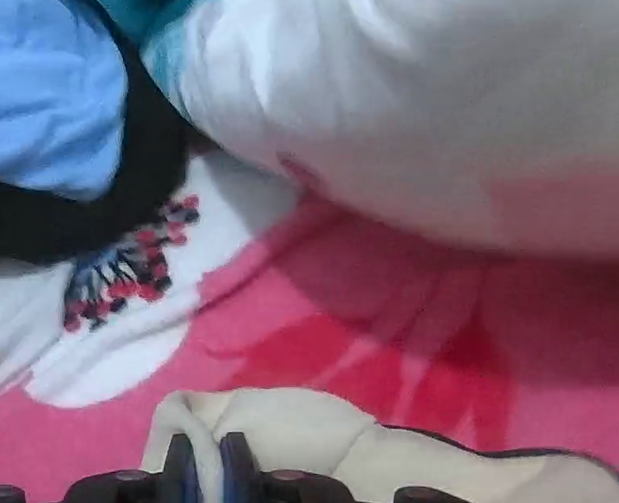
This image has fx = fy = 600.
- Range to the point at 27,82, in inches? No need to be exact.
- Close to 12 inches.
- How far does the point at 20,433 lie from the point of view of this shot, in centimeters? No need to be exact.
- Maybe 23 centimeters.
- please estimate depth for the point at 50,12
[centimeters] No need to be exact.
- Looks like 32 centimeters.
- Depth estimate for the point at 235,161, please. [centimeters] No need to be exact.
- That's 32 centimeters.
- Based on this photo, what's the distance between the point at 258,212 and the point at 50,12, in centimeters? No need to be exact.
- roughly 18 centimeters
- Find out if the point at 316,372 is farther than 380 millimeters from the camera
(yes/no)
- No
